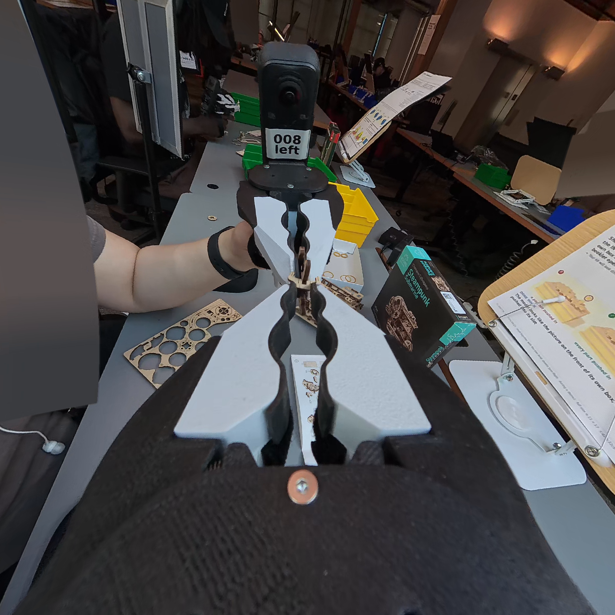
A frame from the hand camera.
Operator: What's the camera's distance to pixel (80, 467)?
Robot: 0.285 m.
Operator: Compute the depth difference, pixel (602, 588) minus pixel (277, 68).
Robot: 0.148 m.
Operator: Judging from the image, how far is pixel (500, 163) from pixel (602, 588)?
Robot: 2.905 m.
Operator: depth of pixel (57, 472)
Robot: 0.307 m.
Operator: I'm trying to tell which is farther from the camera, pixel (332, 128) or pixel (342, 225).
Robot: Pixel (332, 128).
Operator: distance camera pixel (500, 163)
Robot: 2.307 m.
Operator: Calculate the distance from pixel (342, 225) to pixel (277, 68).
Robot: 0.542 m.
